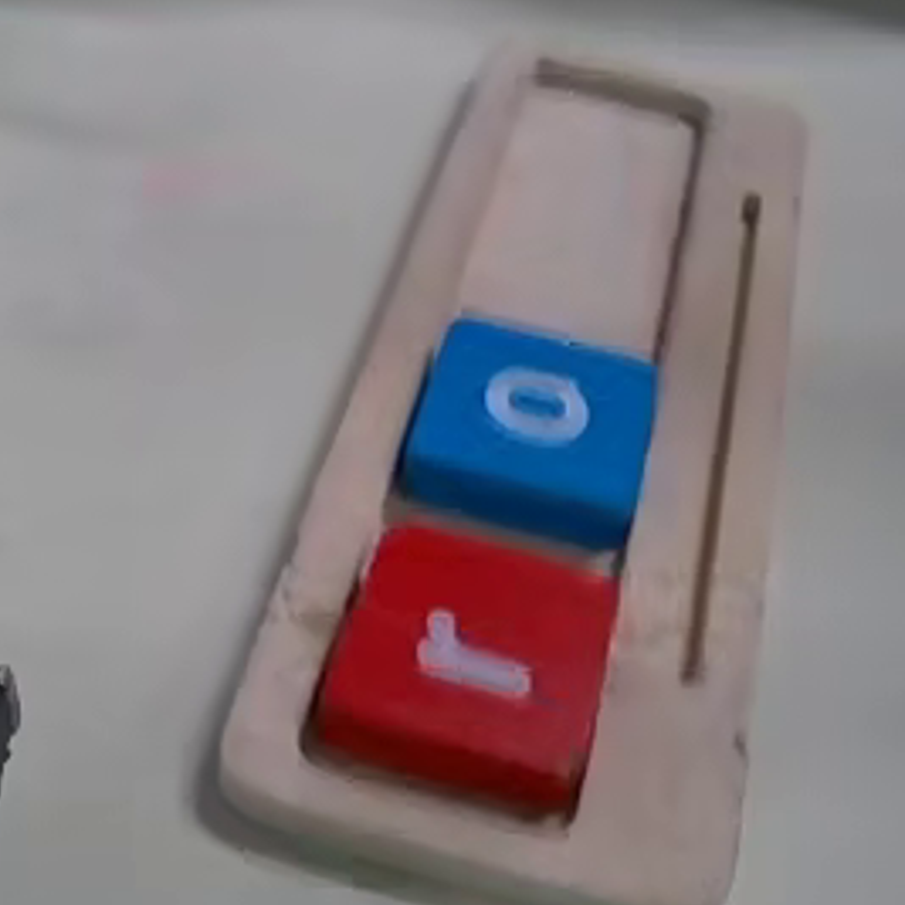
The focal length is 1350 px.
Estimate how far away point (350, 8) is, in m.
0.266
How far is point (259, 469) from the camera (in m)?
0.188
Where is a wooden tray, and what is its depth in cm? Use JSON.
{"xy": [605, 208], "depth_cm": 23.3}
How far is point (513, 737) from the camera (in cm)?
15.6
